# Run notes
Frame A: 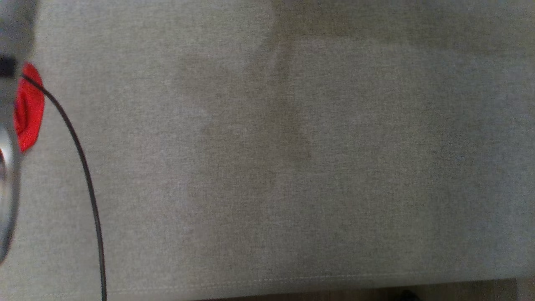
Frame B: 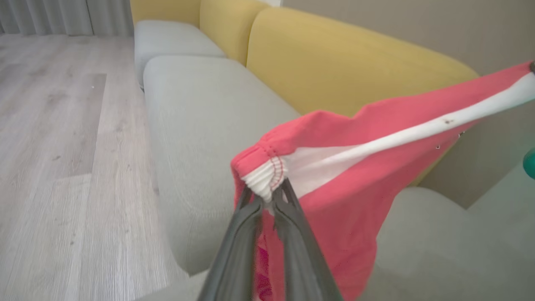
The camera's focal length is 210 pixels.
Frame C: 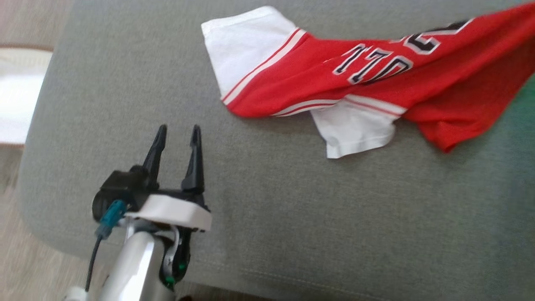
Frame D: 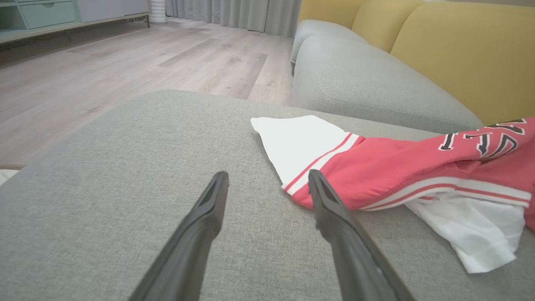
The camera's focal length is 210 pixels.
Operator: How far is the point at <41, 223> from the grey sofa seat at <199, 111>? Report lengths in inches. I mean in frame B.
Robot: They're about 26.2 in apart.
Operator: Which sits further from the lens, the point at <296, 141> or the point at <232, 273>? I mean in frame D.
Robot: The point at <296, 141> is the more distant one.
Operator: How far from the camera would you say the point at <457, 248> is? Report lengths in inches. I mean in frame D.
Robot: Depth: 7.0 in.
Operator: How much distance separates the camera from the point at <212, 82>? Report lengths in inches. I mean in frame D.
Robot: It's roughly 55.9 in from the lens.
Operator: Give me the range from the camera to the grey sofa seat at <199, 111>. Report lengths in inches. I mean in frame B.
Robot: Around 27.5 in.
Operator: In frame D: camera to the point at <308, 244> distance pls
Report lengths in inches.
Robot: About 6.7 in.
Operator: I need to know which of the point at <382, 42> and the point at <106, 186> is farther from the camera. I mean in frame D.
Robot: The point at <382, 42>, by depth.
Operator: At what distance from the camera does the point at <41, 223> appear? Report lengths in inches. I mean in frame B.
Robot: That's 25.7 in.
